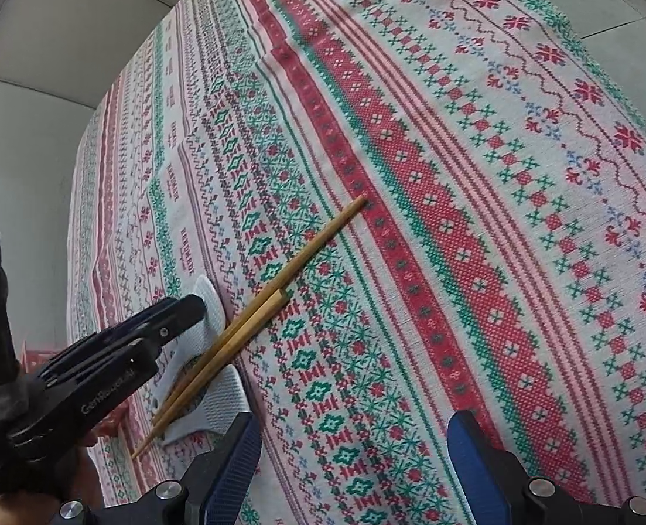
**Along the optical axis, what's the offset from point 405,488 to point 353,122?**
2.0 inches

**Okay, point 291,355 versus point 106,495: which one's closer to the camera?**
Point 291,355

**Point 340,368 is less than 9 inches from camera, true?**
Yep

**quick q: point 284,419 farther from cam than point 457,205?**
Yep

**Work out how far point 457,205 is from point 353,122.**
3.1 inches

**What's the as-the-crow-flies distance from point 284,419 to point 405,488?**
3.0 inches

